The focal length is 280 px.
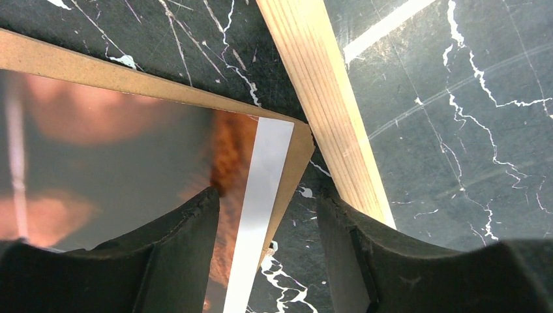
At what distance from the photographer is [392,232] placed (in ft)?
0.284

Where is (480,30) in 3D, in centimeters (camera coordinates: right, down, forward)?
(7.8, -4.8, 10.4)

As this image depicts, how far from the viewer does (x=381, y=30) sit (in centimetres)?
10.6

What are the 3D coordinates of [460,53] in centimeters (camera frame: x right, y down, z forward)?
(7.4, -4.1, 10.9)

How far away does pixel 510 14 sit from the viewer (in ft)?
0.332

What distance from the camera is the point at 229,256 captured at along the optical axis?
0.593 feet

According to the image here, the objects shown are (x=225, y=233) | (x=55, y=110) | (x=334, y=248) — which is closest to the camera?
(x=334, y=248)

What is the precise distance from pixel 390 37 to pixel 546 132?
87mm

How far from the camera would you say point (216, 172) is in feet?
0.475

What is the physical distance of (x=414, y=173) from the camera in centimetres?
14.0

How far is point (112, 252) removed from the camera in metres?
0.063

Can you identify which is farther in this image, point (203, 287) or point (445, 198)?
point (445, 198)

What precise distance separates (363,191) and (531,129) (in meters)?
0.078

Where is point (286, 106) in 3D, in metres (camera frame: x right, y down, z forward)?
(0.007, -0.023, 0.125)

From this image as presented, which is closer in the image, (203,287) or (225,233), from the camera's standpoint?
(203,287)

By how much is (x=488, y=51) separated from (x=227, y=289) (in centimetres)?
20.1

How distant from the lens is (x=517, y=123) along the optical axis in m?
0.124

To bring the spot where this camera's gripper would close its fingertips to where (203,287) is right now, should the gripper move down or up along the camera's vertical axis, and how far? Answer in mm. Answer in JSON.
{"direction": "down", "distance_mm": 35}

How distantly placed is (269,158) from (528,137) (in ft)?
0.391

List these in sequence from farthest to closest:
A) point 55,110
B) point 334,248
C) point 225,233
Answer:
1. point 225,233
2. point 55,110
3. point 334,248

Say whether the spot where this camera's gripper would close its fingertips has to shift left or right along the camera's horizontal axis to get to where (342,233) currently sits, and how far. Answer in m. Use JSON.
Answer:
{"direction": "right", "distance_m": 0.026}

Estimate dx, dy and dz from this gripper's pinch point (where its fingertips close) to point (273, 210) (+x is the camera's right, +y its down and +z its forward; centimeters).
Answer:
(0.4, 1.1, 0.9)

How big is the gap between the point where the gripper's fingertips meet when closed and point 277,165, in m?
0.017

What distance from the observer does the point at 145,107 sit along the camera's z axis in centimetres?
12.6

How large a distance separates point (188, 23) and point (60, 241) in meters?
0.167

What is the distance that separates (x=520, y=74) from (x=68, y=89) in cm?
19.1
